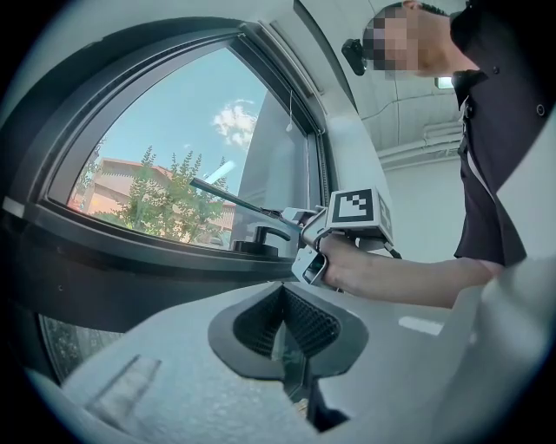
Camera-to-spot at column 170, row 152 range, in cm? Tell me briefly.
Somewhere near 24.4cm.
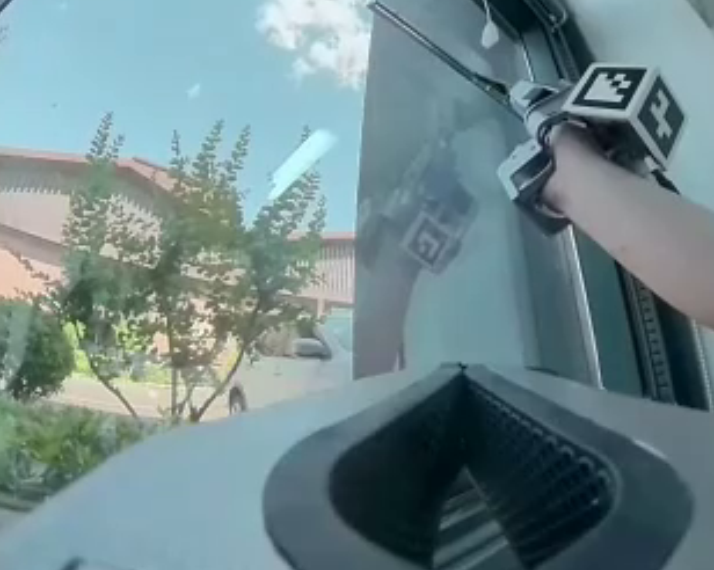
Camera-to-spot at column 703, row 135 range, in cm? Tell me briefly.
Somewhere near 33.6cm.
